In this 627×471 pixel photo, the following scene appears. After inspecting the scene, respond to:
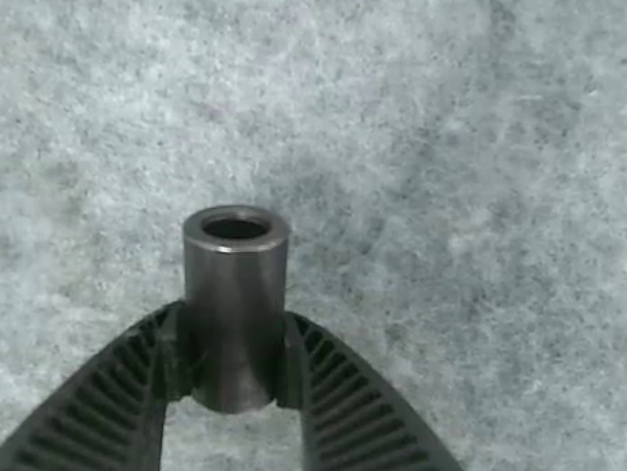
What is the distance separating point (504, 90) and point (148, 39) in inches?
3.38

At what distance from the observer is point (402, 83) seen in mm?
151

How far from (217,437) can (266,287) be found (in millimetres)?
47

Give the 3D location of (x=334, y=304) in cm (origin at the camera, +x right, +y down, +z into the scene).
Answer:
(0.5, 1.6, 14.7)

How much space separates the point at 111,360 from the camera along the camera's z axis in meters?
0.106

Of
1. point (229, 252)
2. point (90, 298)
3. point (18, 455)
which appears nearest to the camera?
point (18, 455)

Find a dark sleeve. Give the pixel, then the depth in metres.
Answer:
[231, 288], 0.111 metres

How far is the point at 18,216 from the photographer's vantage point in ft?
0.447

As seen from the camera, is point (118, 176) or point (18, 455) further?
point (118, 176)

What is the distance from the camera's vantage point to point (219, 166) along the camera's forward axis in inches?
5.66

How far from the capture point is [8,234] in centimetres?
13.6

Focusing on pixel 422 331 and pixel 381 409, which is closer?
pixel 381 409

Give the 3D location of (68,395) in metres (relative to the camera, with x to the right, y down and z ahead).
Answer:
(-0.038, 0.025, 0.096)

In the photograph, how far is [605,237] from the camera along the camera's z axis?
15.8 cm

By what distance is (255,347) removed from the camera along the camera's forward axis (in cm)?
11.8

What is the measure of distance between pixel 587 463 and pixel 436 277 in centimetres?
5.8

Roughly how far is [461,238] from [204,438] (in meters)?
0.076

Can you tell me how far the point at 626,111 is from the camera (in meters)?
0.159
